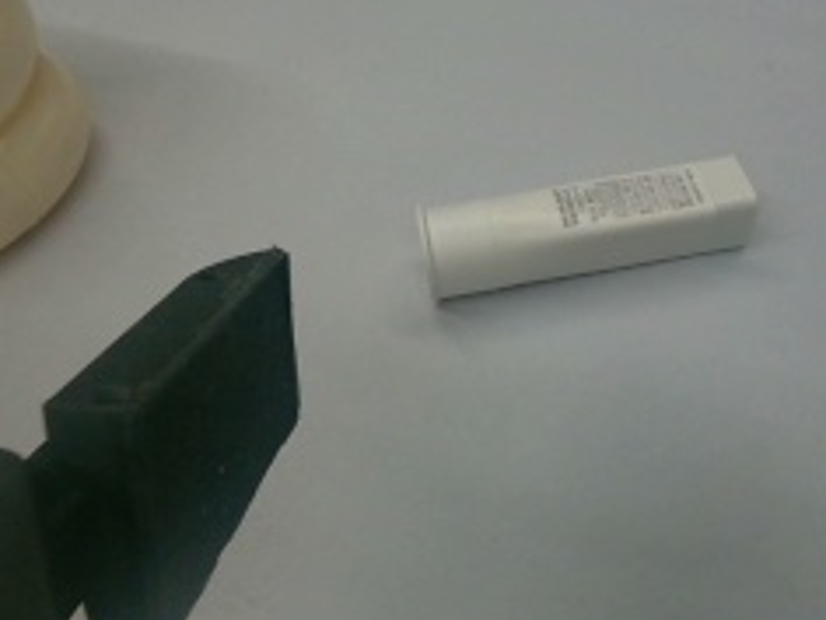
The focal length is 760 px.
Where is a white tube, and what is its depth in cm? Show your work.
Position in the image: (659, 215)
Edges: (429, 254), (753, 197)
Size in pixels = sqrt((753 - 429)^2 + (254 - 197)^2) = 329 px
True size ≈ 8.4 cm
Distance = focal length * true size / size in pixels = 760 * 8.4 / 329 = 19.4 cm
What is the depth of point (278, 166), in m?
0.245
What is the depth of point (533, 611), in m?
0.154
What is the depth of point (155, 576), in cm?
6.5
